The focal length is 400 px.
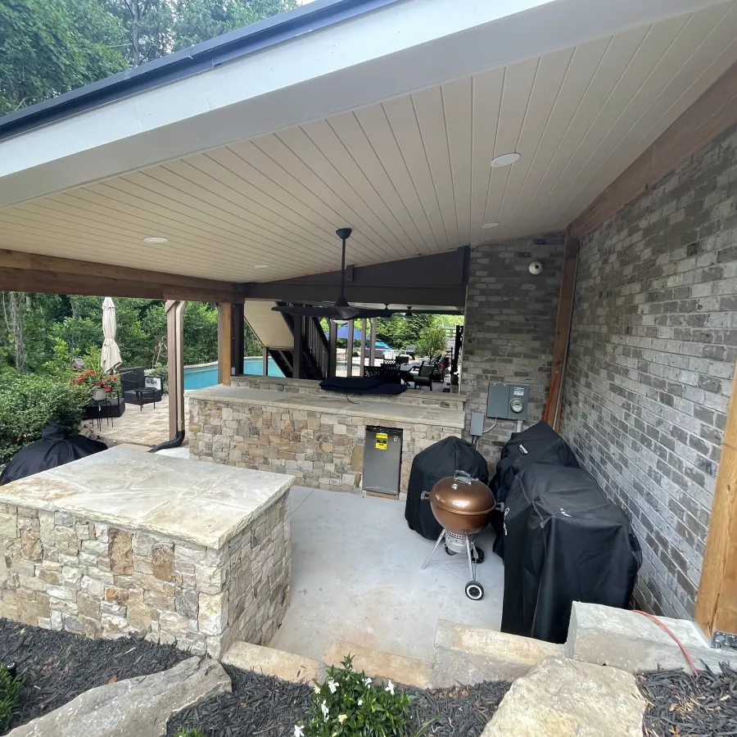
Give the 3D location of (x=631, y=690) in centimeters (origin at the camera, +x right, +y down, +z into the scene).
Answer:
(103, 126, 155)

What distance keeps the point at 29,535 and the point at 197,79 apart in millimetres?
2608

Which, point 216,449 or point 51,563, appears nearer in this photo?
point 51,563

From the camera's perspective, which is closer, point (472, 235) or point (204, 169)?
point (204, 169)

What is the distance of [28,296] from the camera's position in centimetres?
1245

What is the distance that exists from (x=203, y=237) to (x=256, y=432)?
8.81 ft

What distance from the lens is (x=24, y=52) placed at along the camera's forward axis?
27.1 feet

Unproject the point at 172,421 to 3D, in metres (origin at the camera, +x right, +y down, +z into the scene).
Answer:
(-3.38, 0.91, 6.84)

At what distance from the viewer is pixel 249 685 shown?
1896 mm

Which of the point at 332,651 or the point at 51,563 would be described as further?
the point at 51,563

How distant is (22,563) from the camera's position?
93.9 inches

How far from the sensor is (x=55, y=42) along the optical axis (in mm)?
8617

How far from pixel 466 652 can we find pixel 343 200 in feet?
8.90

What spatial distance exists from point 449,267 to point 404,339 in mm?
15046

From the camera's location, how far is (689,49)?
1521 millimetres

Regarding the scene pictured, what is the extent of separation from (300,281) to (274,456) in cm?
263

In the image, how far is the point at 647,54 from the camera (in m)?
1.50

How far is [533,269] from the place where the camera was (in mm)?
4887

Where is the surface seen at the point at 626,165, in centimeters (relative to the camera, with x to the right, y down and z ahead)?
(179, -141, 275)

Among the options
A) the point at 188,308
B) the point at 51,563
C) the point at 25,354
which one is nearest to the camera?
the point at 51,563

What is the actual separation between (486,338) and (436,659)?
3985mm

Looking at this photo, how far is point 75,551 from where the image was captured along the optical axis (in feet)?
7.41

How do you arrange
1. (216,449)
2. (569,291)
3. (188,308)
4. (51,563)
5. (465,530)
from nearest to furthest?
(51,563) → (465,530) → (569,291) → (216,449) → (188,308)
